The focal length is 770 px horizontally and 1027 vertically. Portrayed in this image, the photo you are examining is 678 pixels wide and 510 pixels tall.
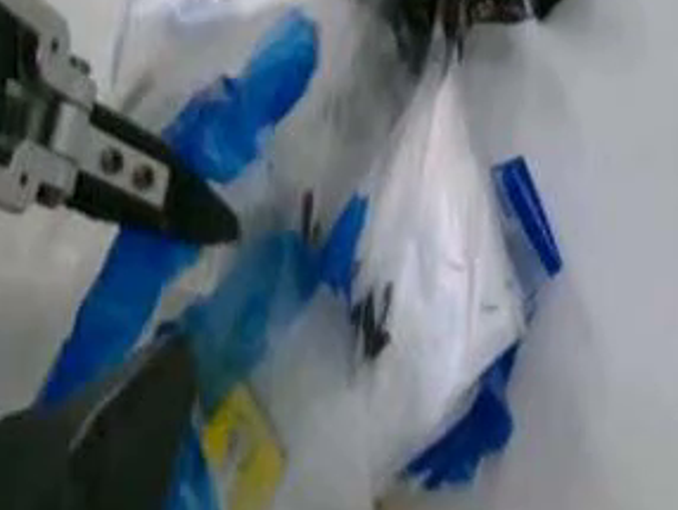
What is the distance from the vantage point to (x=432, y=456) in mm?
428

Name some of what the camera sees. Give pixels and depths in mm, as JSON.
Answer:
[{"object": "bag", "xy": [439, 228], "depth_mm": 386}]

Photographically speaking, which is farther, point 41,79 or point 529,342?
point 529,342

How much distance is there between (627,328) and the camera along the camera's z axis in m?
0.417

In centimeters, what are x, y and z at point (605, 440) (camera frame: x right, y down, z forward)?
(15.4, 7.9, 42.4)

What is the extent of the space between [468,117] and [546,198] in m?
0.063

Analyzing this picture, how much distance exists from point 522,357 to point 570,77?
121 mm

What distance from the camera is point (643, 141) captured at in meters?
0.409

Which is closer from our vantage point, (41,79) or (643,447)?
(41,79)

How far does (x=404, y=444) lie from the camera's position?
1.219 feet

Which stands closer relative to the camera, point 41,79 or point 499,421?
point 41,79

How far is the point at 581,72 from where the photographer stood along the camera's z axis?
419 mm

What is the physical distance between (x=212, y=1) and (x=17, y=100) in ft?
0.735

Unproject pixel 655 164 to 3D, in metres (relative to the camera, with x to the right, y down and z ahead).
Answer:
(0.173, -0.037, 0.408)

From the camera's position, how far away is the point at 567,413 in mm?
431

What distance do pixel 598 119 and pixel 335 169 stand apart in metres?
0.148

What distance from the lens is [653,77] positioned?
1.332 feet

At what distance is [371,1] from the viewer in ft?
1.378
